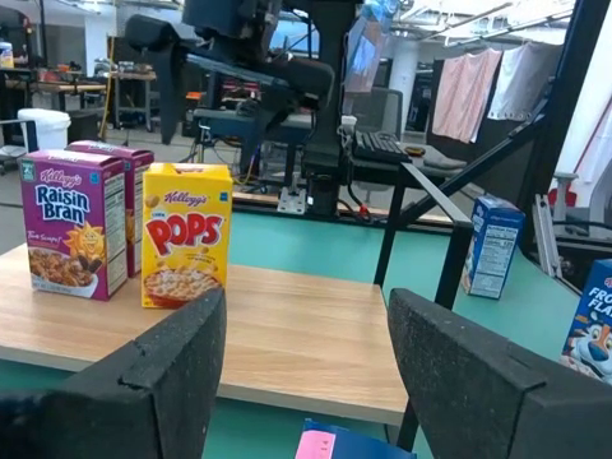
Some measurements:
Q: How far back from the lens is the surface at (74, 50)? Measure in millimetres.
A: 3319 mm or so.
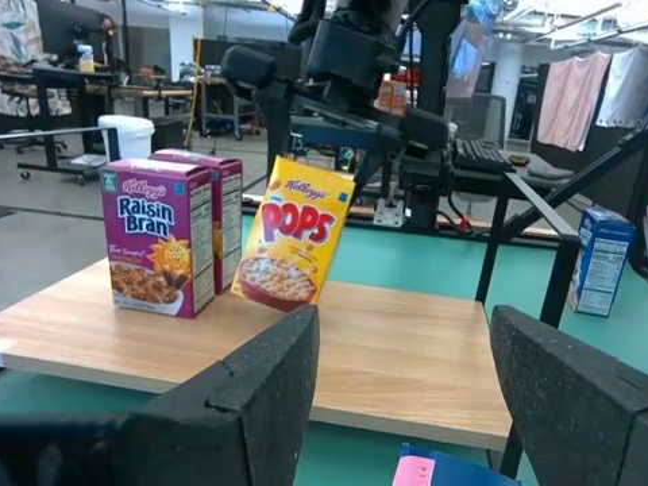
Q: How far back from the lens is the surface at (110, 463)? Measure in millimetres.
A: 37 mm or so.
